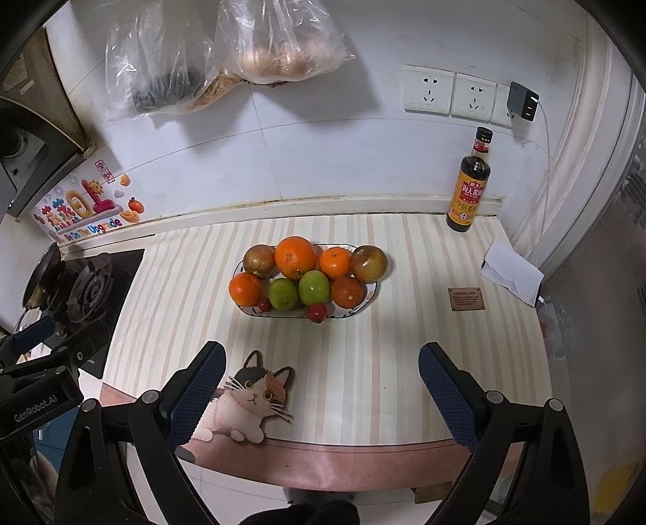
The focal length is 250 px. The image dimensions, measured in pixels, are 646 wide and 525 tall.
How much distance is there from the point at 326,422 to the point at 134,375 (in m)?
0.412

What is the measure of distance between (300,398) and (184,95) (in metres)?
0.493

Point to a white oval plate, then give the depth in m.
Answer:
(369, 290), 0.419 m

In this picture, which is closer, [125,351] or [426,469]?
[426,469]

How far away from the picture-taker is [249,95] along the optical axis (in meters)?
0.335

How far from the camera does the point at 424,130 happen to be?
375mm

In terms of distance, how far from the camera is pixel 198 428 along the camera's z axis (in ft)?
1.094

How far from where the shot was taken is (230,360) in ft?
1.316

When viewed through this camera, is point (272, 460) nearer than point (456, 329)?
Yes

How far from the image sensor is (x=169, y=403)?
66mm

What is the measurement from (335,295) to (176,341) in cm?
33.2

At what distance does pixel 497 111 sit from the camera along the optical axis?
0.973 feet

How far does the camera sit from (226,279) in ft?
1.638

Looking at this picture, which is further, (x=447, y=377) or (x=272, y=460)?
(x=272, y=460)

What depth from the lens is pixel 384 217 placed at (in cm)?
54.1

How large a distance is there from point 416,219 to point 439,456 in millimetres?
476

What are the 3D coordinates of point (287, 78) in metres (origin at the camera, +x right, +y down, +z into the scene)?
(-0.042, -0.245, 0.240)

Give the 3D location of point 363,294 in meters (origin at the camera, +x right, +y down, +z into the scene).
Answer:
(0.067, 0.032, 0.402)

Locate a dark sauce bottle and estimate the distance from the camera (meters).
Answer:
(470, 182), 0.386 meters
